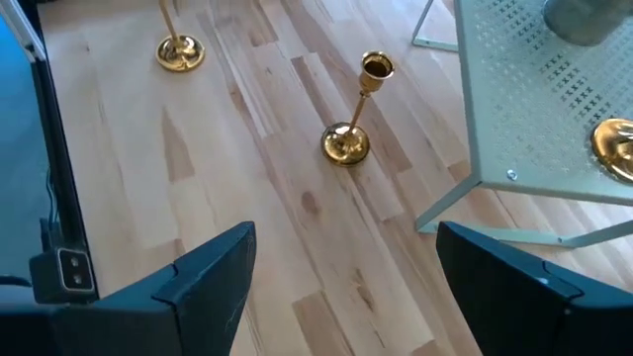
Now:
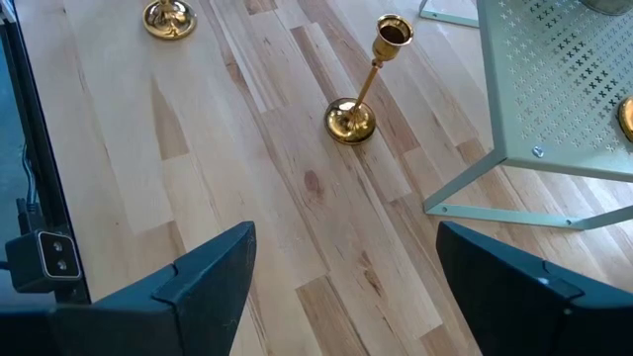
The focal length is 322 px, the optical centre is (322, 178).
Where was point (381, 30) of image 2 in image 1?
[365, 65]
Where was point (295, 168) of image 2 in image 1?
[293, 189]
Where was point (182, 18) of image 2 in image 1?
[192, 52]
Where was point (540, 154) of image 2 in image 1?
[514, 177]
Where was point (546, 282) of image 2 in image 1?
on the gripper
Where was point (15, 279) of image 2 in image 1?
[36, 292]
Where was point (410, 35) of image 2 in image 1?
[392, 69]
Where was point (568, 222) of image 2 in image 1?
[559, 239]
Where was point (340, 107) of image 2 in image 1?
[336, 131]
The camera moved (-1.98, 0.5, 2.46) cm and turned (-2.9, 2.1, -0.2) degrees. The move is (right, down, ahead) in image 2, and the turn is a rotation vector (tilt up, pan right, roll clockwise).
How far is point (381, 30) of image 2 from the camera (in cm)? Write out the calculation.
Same point in image 1: (365, 65)
Lens distortion: small
Corrected for the turn = (365, 65) rotated by (2.9, -2.1, 0.2) degrees = (354, 47)
Disparity in x = 354 − 381 = -27 px
Pixels from centre = 354 − 322 = 32 px
Depth = (focal length × move right − pixels from centre × move ahead) ÷ disparity = (322 × (-1.98) − 32 × 2.46) ÷ (-27) = (-637.56 − 78.72) ÷ (-27) = -716.28 ÷ (-27) = 26.5 cm
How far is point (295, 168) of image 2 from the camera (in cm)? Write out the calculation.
Same point in image 1: (293, 189)
Lens distortion: small
Corrected for the turn = (293, 189) rotated by (2.9, -2.1, 0.2) degrees = (281, 173)
Disparity in x = 281 − 295 = -14 px
Pixels from centre = 281 − 322 = -41 px
Depth = (focal length × move right − pixels from centre × move ahead) ÷ disparity = (322 × (-1.98) − (-41) × 2.46) ÷ (-14) = (-637.56 − (-100.86)) ÷ (-14) = -536.7 ÷ (-14) = 38.3 cm
